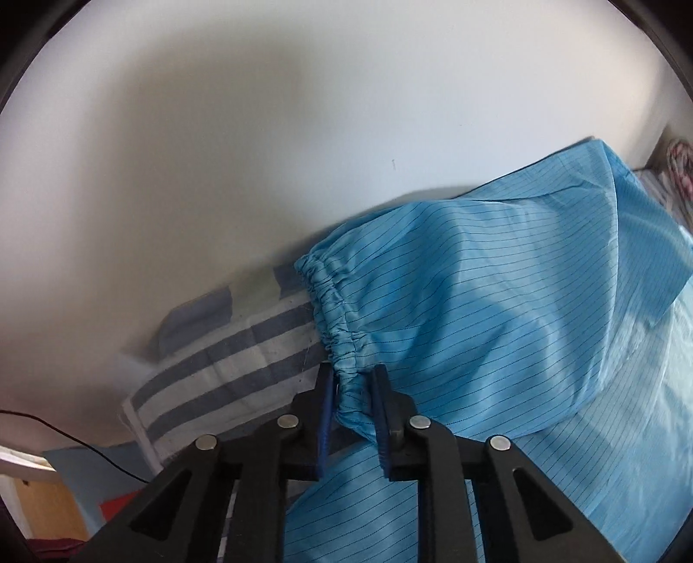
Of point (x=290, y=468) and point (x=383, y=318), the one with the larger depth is point (x=383, y=318).
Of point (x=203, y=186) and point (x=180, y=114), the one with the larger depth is point (x=203, y=186).
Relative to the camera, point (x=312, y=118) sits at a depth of 12.4 cm.
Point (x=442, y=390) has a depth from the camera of 11.1 cm.
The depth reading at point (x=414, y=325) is 12.3 cm.
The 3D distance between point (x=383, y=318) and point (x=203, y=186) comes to 12.1 cm.
